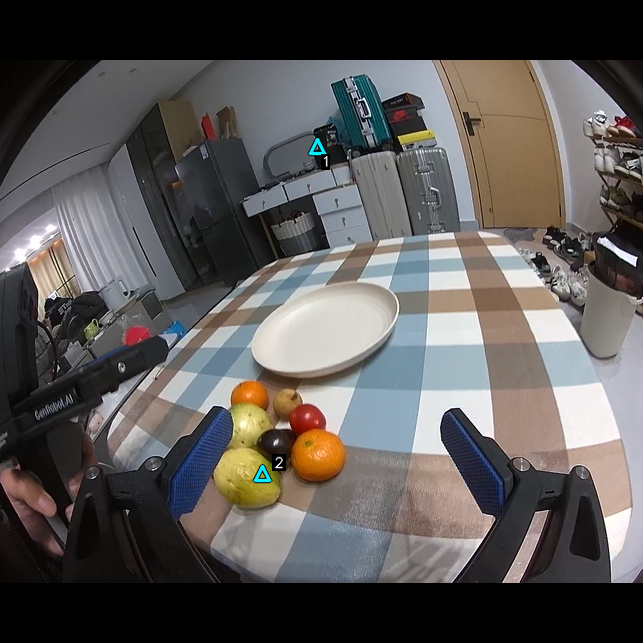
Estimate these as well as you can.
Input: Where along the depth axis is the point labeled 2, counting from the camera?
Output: 0.15 m
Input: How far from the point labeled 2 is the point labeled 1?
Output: 2.37 m
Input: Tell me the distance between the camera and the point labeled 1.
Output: 1.85 m
